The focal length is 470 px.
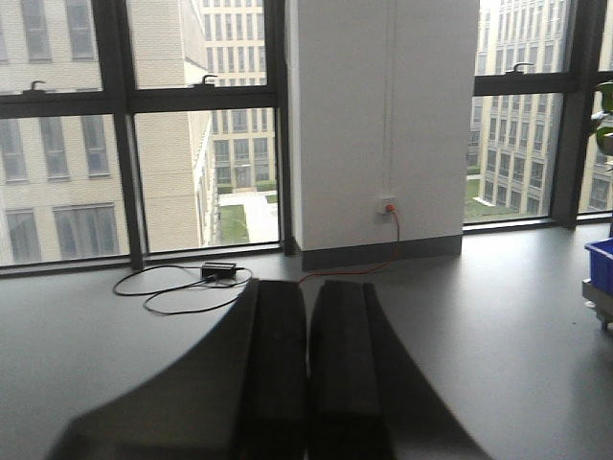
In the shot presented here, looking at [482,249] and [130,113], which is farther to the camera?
[482,249]

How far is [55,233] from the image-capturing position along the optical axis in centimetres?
246.3

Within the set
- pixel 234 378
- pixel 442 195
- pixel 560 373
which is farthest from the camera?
pixel 442 195

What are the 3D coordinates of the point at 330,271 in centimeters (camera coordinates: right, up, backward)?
(18.2, -32.3, -244.2)

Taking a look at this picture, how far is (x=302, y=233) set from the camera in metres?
2.465

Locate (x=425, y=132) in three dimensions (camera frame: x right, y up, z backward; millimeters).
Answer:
(612, 361, -2232)

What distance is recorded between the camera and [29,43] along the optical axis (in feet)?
7.148

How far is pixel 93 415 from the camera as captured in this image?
0.231 feet

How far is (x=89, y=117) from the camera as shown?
222.2cm

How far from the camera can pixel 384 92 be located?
2142 mm

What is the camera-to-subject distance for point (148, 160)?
2.330 metres

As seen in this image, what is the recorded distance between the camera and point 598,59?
264.0 centimetres

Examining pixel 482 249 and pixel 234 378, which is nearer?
pixel 234 378

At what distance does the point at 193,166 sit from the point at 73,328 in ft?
3.157

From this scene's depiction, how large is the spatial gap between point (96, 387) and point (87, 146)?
46.42 inches

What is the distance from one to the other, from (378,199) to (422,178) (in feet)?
0.897

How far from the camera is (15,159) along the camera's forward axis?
2247 millimetres

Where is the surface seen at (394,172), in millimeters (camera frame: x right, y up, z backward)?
(475, 180, -2286)

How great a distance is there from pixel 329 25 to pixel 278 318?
6.783 feet

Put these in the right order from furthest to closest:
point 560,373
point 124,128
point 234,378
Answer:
point 124,128 > point 560,373 > point 234,378

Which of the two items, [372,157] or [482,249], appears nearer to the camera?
[372,157]

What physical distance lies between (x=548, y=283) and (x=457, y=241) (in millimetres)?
518

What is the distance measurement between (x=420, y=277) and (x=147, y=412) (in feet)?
7.561
